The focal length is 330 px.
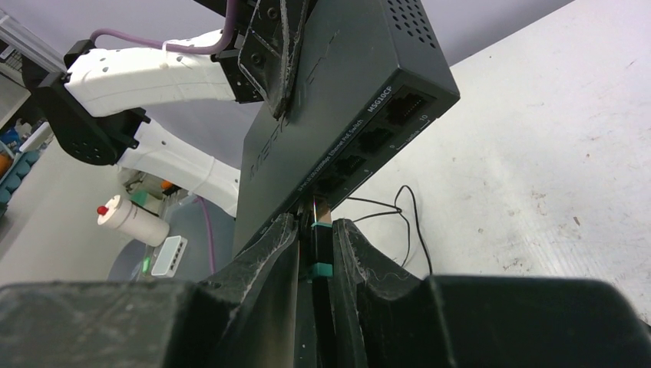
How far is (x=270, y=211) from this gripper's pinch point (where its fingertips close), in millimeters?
26

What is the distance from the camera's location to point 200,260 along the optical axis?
795 millimetres

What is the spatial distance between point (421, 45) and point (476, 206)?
430 millimetres

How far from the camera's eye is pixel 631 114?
17.00 inches

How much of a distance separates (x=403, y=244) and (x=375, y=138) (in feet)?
1.41

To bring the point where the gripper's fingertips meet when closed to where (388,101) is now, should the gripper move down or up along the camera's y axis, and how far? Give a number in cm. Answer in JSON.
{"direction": "up", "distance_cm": 4.4}

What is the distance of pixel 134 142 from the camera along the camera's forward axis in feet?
1.43

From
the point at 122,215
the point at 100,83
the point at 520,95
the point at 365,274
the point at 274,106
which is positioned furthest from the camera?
the point at 122,215

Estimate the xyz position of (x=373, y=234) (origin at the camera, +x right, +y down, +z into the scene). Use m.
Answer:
(0.085, 0.087, 0.561)

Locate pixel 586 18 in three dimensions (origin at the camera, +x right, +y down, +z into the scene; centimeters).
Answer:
(44.1, -27.7, 55.0)

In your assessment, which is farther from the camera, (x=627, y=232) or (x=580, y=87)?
(x=580, y=87)

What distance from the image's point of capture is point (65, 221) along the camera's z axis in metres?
2.15

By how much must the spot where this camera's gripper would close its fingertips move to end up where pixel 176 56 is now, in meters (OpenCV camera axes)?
(-0.147, -0.148, 0.189)

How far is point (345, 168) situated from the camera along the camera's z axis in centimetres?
13.2

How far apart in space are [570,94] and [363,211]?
1.203 feet

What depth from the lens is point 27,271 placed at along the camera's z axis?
1885 mm

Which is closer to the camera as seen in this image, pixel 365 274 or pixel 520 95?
pixel 365 274

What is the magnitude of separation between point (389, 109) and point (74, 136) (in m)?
0.43

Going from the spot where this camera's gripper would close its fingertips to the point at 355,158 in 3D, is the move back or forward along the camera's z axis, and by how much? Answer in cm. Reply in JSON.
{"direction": "back", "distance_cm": 2.1}

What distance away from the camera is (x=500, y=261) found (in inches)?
16.82

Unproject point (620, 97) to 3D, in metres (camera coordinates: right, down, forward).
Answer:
(0.408, -0.118, 0.451)

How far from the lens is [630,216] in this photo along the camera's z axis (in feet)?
1.23

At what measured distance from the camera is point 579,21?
55.4 centimetres

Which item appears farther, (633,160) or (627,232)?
(633,160)

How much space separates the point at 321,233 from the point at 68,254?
2561mm

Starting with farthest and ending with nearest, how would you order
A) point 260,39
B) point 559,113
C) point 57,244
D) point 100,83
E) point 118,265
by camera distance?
point 57,244 → point 118,265 → point 559,113 → point 100,83 → point 260,39

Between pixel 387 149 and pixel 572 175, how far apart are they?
0.43 m
